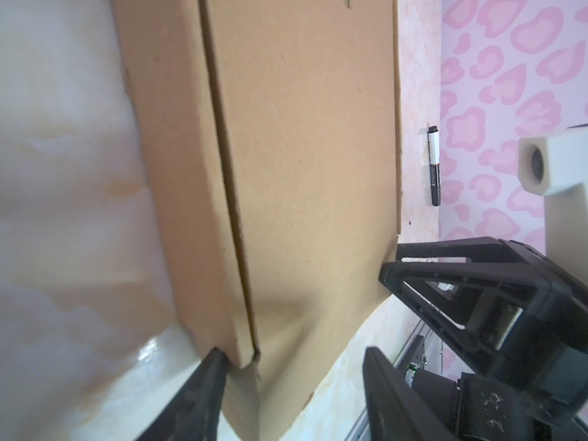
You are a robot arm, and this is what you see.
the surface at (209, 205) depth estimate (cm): 7
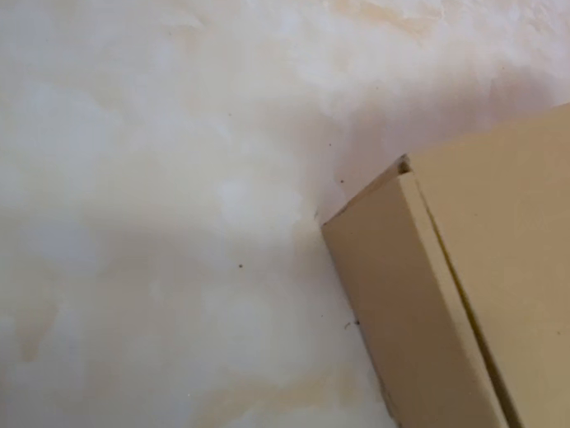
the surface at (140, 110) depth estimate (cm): 18
